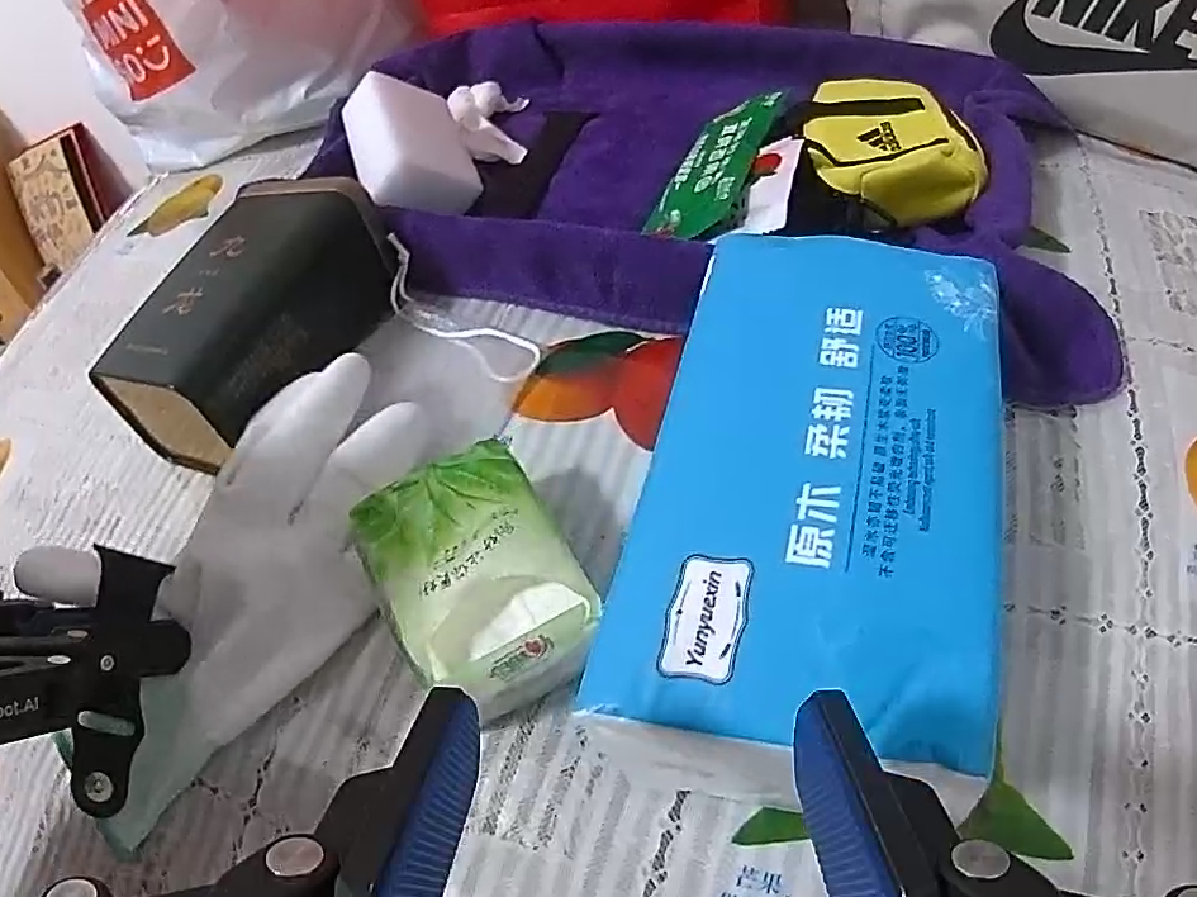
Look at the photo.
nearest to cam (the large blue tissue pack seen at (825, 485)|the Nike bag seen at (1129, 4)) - the large blue tissue pack
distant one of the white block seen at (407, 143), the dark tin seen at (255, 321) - the white block
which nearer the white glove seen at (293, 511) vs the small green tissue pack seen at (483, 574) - the small green tissue pack
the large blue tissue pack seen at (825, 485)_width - 8 centimetres
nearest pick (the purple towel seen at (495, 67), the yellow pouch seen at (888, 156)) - the yellow pouch
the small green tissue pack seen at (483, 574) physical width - 5 centimetres
